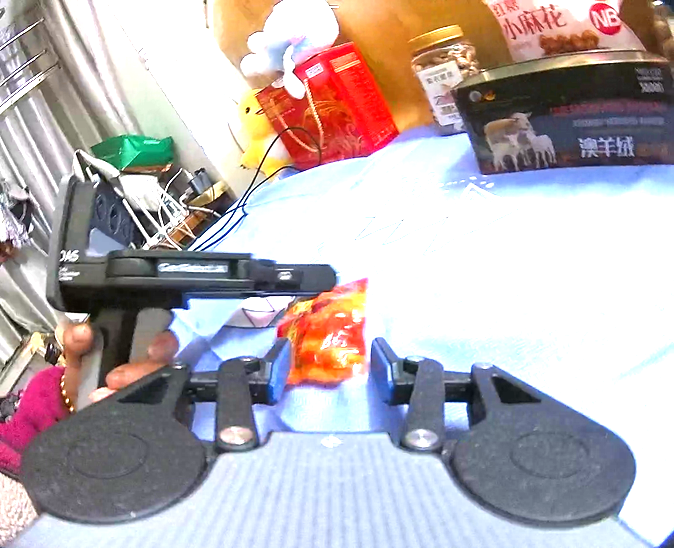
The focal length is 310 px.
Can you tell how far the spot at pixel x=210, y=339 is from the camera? 26.9 cm
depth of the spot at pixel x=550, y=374 9.9 cm
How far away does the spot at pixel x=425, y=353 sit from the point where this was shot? 14.7 cm
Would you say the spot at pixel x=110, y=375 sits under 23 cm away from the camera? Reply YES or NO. YES
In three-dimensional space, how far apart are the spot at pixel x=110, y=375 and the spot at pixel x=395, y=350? 16.1 cm
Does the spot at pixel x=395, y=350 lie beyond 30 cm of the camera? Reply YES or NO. NO
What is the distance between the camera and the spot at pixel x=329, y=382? 15.9 cm
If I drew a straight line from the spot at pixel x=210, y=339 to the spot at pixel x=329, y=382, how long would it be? 15.5 cm
